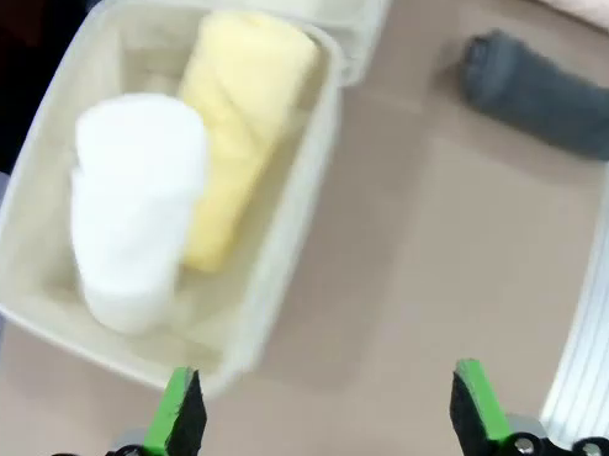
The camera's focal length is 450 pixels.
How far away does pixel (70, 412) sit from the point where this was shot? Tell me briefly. The z-distance from the camera to pixel (70, 412) is 0.404m.
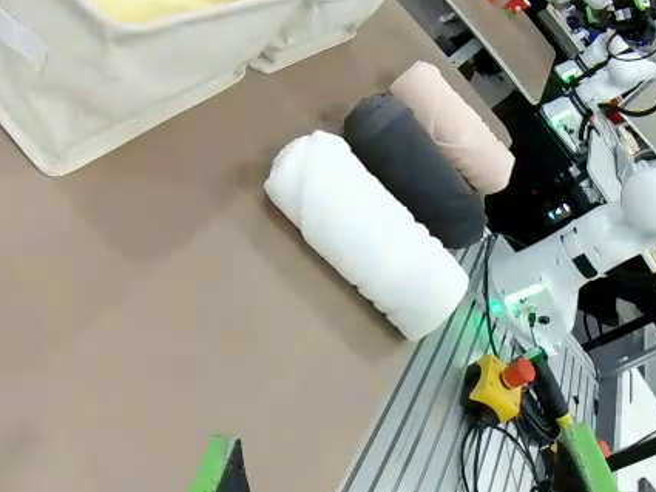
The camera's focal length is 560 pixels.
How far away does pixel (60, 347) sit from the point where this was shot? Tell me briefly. The z-distance from the camera to pixel (60, 347) is 0.321m.
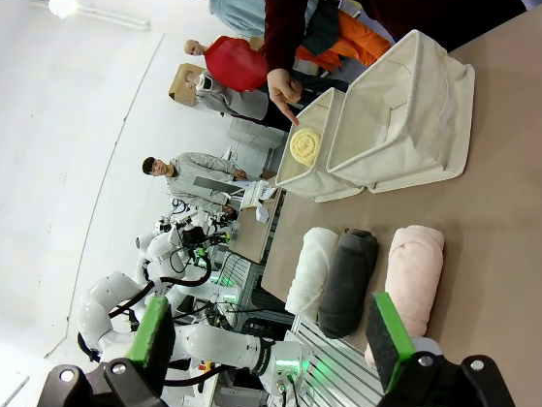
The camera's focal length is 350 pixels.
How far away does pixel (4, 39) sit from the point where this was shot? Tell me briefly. The z-distance from the camera to pixel (4, 39) is 3.701m.
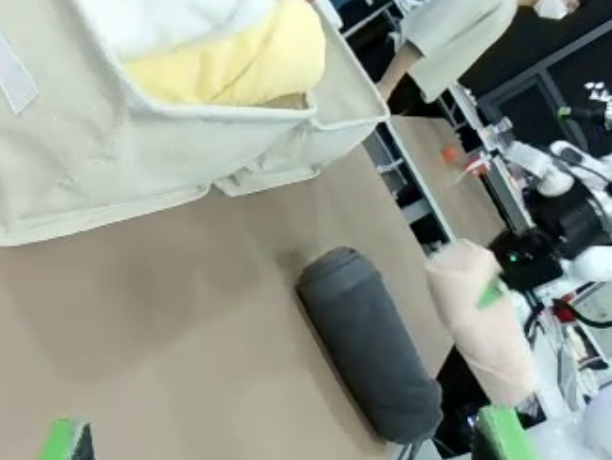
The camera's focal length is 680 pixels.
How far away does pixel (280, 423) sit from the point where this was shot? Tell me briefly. The z-distance from the camera to pixel (280, 423) is 0.534m.
